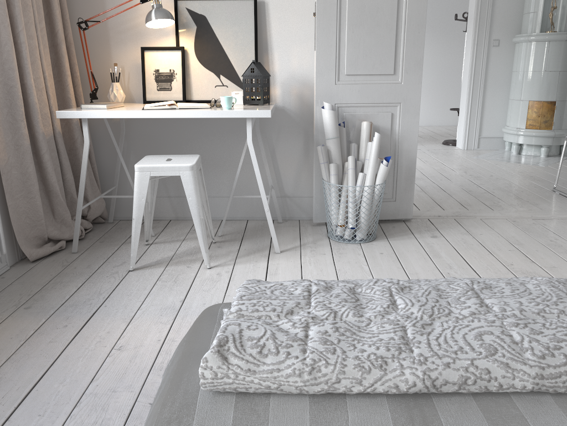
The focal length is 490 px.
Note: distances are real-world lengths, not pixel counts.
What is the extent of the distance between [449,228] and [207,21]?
77.2 inches

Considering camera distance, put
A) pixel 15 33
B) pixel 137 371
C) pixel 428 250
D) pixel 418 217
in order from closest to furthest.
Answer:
pixel 137 371
pixel 15 33
pixel 428 250
pixel 418 217

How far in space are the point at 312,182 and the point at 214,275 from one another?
111 cm

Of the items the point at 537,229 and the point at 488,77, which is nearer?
the point at 537,229

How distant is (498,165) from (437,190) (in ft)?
4.76

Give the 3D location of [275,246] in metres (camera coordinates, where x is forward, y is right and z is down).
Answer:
(2.70, -0.04, 0.19)

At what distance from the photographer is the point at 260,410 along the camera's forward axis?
25.3 inches

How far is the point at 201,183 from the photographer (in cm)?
275

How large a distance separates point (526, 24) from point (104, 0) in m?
4.64

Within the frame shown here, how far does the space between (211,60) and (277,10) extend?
0.50m

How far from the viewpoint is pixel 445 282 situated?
89 cm

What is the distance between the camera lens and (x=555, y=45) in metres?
5.26

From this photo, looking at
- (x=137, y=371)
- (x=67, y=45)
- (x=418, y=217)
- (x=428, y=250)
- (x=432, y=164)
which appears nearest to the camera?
(x=137, y=371)

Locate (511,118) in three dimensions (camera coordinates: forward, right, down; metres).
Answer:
(5.76, 2.68, -1.08)

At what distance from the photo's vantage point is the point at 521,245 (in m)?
2.81

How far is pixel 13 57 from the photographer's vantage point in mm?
2356

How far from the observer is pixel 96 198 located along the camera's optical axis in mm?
2893

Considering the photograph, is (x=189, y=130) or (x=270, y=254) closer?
(x=270, y=254)

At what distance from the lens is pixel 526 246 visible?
2799 millimetres

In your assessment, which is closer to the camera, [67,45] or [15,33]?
[15,33]

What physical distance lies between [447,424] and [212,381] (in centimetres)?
30

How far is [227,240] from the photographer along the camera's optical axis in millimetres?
2921

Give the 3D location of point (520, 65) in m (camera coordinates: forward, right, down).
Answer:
(5.55, 2.68, -1.65)
